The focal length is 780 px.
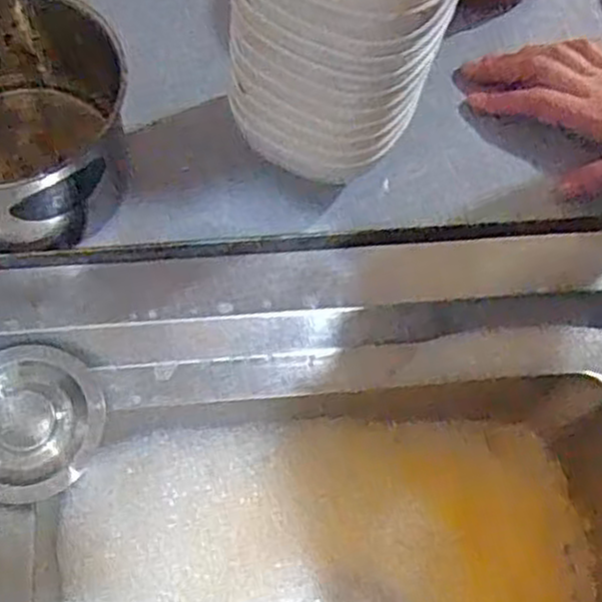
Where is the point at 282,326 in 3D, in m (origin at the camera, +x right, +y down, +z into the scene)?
(-0.011, 0.015, 0.449)

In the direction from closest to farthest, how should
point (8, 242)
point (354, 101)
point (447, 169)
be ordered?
point (354, 101) < point (8, 242) < point (447, 169)

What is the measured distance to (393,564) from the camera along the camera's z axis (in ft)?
1.75

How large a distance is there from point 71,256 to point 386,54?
215 millimetres

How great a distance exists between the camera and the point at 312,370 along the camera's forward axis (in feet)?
1.48

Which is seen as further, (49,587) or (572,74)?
(572,74)

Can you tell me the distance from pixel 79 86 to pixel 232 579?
33.9 cm

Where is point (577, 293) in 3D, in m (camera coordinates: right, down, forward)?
(0.164, -0.005, 0.477)

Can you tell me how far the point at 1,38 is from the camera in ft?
1.51

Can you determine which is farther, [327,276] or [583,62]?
[583,62]

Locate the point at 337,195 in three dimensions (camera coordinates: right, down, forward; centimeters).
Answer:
(2.3, -6.7, 49.7)

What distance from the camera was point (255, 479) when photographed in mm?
515

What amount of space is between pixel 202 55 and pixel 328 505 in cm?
32.6

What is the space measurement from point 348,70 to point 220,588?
340mm

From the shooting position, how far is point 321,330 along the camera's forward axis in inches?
17.79

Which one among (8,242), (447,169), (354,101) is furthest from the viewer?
(447,169)

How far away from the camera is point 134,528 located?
497 millimetres

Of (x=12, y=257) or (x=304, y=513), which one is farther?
(x=304, y=513)

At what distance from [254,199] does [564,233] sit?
0.19 meters

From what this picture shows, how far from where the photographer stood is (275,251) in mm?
466

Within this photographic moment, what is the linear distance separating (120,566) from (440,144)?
13.61 inches

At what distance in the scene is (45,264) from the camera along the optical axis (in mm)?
449

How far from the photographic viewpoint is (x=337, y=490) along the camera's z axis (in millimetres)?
532
